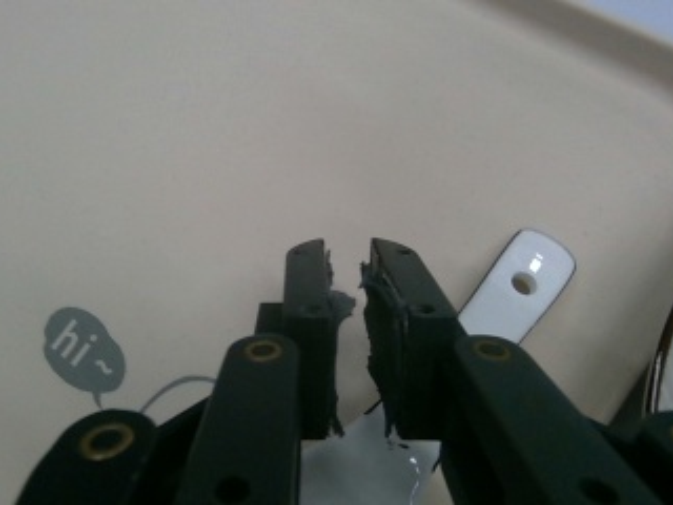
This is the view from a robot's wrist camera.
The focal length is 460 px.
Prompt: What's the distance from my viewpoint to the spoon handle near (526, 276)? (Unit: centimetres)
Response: The spoon handle near (526, 276) sits about 12.4 centimetres away.

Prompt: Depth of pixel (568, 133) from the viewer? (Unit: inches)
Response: I'd say 5.7 inches.

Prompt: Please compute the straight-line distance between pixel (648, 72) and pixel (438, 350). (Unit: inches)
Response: Roughly 5.1 inches in a straight line.

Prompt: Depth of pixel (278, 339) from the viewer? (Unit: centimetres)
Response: Pixel (278, 339) sits about 7.4 centimetres away.

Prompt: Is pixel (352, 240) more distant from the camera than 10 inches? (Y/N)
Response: N

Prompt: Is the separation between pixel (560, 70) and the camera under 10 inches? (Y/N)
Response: Y

